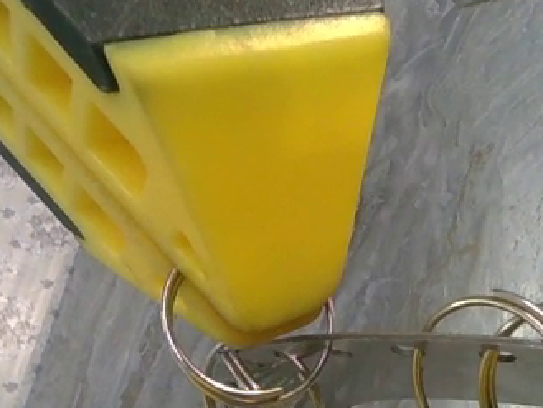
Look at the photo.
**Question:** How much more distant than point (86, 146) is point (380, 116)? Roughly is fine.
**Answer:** 31 cm

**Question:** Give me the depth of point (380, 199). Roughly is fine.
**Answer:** 36 cm

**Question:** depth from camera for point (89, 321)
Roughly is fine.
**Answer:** 61 cm

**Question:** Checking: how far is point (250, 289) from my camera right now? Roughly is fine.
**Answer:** 8 cm

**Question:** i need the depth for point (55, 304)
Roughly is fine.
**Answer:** 72 cm

